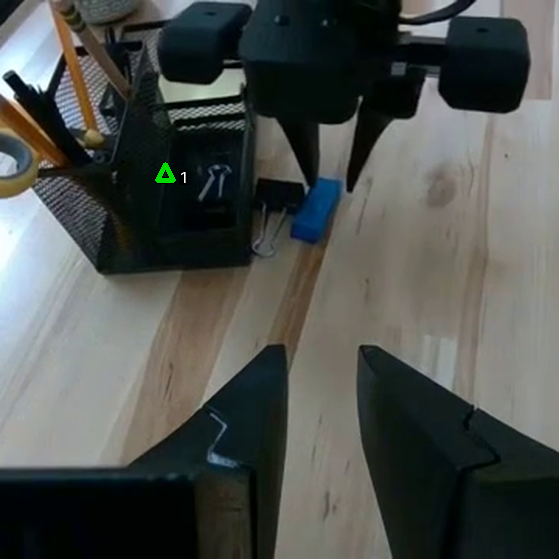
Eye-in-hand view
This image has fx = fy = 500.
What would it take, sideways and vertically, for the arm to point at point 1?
left by 3.6 inches, up by 0.4 inches

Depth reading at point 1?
~13.4 inches

